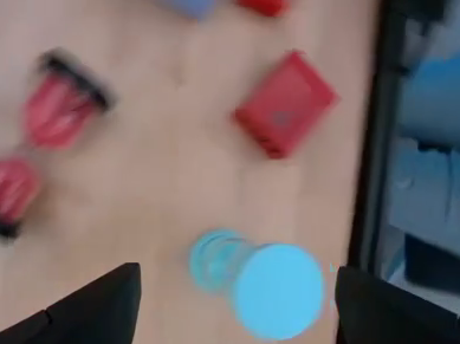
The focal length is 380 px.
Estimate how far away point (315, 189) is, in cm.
28.4
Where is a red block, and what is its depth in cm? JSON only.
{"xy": [283, 105], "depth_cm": 24.4}
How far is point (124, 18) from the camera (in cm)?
24.8
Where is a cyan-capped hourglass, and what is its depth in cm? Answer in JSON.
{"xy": [257, 281], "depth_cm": 16.8}
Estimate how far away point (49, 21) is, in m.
0.24
